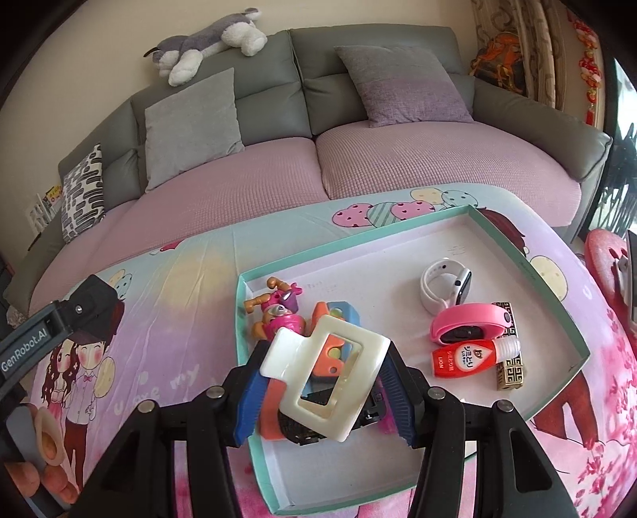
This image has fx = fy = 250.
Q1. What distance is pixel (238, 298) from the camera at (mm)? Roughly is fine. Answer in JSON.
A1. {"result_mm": 232}

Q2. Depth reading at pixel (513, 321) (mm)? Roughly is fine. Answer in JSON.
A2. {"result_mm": 167}

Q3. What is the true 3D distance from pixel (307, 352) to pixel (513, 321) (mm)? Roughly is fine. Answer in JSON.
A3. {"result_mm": 186}

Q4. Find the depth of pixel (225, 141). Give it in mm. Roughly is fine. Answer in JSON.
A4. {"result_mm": 665}

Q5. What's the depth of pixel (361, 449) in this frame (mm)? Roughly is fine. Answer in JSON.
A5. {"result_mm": 150}

